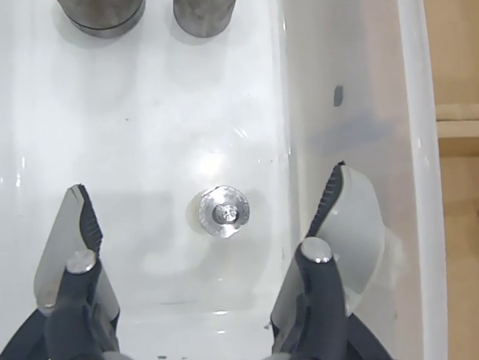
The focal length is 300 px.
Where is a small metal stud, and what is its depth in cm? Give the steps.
Location: (223, 212)
Edge pixels: (200, 224), (245, 196)
Apparent span = sqrt((245 - 200)**2 + (224 - 196)**2) = 53 px
Actual span ~ 2.5 cm
Distance from the camera = focal length * actual span / apparent span = 300 * 2.5 / 53 = 14.2 cm
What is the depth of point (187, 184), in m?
0.189
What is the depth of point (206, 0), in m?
0.153
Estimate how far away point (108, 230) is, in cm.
18.4
